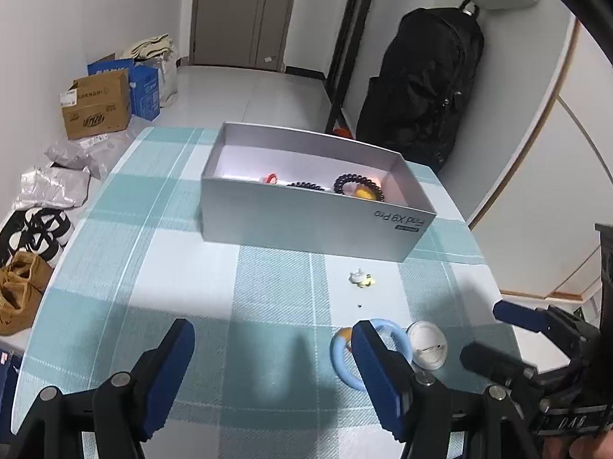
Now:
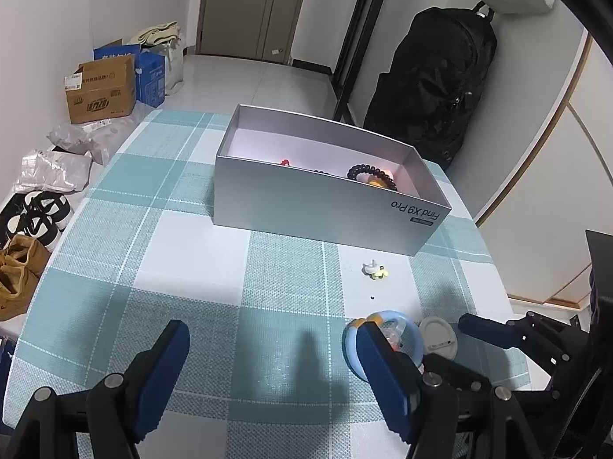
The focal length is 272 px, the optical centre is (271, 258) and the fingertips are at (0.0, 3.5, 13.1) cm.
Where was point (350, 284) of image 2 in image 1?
[336, 293]
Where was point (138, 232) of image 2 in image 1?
[133, 250]
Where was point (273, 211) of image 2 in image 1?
[260, 227]
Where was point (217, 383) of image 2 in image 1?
[209, 392]
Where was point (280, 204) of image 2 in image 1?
[265, 219]
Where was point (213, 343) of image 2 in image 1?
[204, 356]
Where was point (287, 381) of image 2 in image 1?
[278, 387]
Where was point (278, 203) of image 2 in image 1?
[263, 219]
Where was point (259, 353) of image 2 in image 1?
[249, 363]
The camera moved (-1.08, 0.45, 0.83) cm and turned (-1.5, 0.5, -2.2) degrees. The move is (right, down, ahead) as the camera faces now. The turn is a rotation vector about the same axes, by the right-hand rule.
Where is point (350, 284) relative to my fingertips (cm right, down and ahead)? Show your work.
Match in image 1: (336, 293)
Lens distortion: small
Without the rotation = (336, 293) rotated by (1.5, -0.5, 2.2) degrees = (332, 288)
Parallax in x = 332 - 350 = -18 px
Pixels from centre = 332 - 271 = 61 px
Depth = (focal length × move right - pixels from centre × move ahead) / parallax = (272 × (-1.08) - 61 × 0.83) / (-18) = (-293.76 - 50.63) / (-18) = -344.39 / (-18) = 19.1 cm
Right of the camera ≈ 5.8 cm
Down from the camera ≈ 1.9 cm
Offset = (right, down, depth) - fingertips = (5.8, 1.9, 19.1) - (0.0, 3.5, 13.1) = (5.8, -1.6, 6.0) cm
Between the fingers? no
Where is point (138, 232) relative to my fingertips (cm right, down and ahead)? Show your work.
Match in image 1: (133, 250)
Lens distortion: too large to triangulate
Estimated depth ≈ 18.9 cm
Right of the camera ≈ -10.2 cm
Down from the camera ≈ -2.0 cm
Offset = (right, down, depth) - fingertips = (-10.2, -2.0, 18.9) - (0.0, 3.5, 13.1) = (-10.2, -5.5, 5.8) cm
Between the fingers? no
